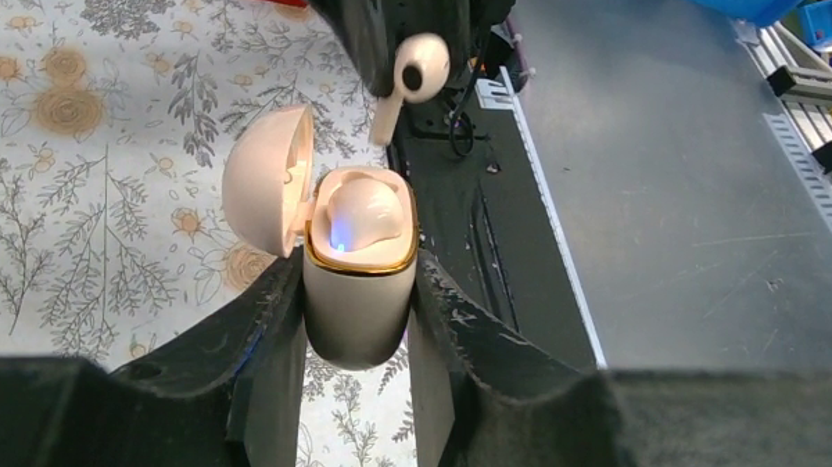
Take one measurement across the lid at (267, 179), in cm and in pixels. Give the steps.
Real size ~ 1.7 cm
Edge pixels: (222, 177), (309, 181)
Size in pixels = sqrt((309 - 222)**2 + (181 - 177)**2) = 87 px
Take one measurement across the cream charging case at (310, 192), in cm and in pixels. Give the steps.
Real size ~ 5.2 cm
Edge pixels: (259, 118), (403, 328)
Size in pixels = sqrt((403 - 259)**2 + (328 - 118)**2) = 255 px
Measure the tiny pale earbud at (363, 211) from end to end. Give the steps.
Real size ~ 1.4 cm
Edge pixels: (330, 223), (398, 199)
Size in pixels = sqrt((398 - 330)**2 + (223 - 199)**2) = 72 px
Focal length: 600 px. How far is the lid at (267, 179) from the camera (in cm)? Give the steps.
Depth = focal length * real size / size in pixels = 600 * 1.7 / 87 = 11.7 cm
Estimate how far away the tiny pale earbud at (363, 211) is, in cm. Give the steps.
Depth = focal length * real size / size in pixels = 600 * 1.4 / 72 = 11.7 cm
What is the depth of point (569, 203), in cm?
51.0
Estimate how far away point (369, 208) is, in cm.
11.4
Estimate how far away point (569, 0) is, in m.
0.680
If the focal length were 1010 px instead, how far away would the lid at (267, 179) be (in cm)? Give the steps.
Depth = focal length * real size / size in pixels = 1010 * 1.7 / 87 = 19.7 cm
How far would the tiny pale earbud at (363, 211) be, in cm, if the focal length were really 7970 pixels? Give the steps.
Depth = focal length * real size / size in pixels = 7970 * 1.4 / 72 = 155.0 cm
